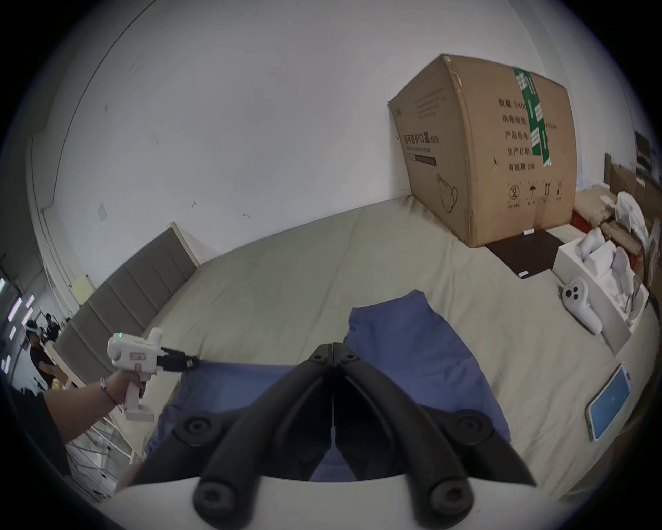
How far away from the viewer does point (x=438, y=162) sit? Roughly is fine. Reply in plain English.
Seen from the camera, point (x=438, y=162) lies at a depth of 19 inches.
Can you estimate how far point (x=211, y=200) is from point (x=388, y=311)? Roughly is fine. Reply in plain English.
In the real scene, point (x=388, y=311) and point (x=211, y=200) are separated by 46 inches, point to point.
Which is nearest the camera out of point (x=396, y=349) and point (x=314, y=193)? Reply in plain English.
Of the two, point (x=396, y=349) and point (x=314, y=193), the one nearest the camera is point (x=396, y=349).
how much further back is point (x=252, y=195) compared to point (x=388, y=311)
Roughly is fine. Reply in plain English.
Point (x=252, y=195) sits deeper in the scene than point (x=388, y=311), by 25 inches.
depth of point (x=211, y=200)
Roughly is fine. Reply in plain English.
Point (x=211, y=200) has a depth from the camera of 40 inches.
